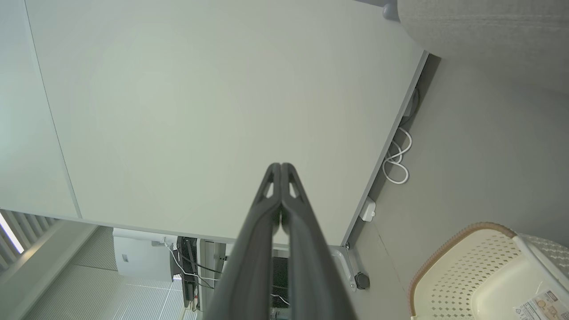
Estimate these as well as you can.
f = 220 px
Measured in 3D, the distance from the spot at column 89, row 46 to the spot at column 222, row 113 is 0.404 m.
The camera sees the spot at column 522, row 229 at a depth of 0.388 m.
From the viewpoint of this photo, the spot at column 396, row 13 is 0.574 m away.
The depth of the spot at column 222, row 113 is 0.689 m.
